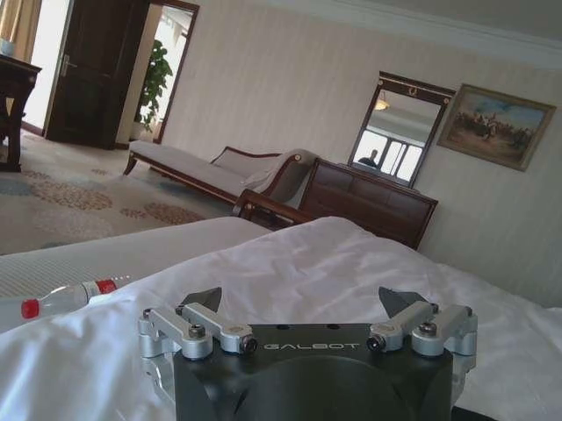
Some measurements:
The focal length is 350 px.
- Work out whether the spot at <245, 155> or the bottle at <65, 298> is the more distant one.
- the spot at <245, 155>
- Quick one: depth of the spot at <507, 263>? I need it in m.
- approx. 3.23 m
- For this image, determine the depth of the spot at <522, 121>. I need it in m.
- approx. 3.10 m
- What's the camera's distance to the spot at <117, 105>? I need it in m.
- approx. 4.52 m
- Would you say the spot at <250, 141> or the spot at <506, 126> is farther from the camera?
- the spot at <250, 141>
